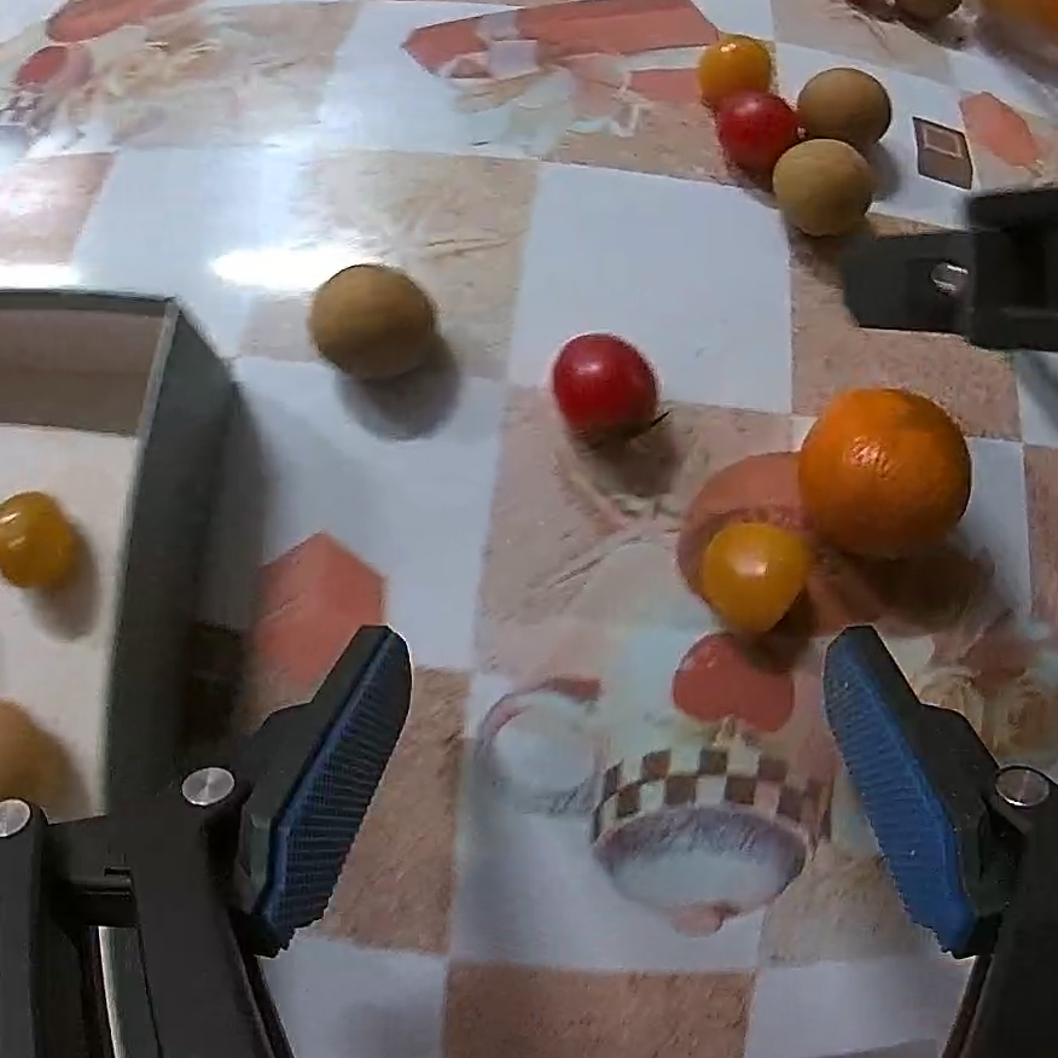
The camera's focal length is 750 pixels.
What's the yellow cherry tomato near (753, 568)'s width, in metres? 0.02 m
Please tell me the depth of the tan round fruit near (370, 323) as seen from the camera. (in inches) 6 in
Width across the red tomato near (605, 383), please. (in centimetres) 2 cm
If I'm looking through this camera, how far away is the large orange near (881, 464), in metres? 0.14 m
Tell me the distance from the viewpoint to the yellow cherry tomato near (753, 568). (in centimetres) 14 cm
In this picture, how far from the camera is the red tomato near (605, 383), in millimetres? 149 mm
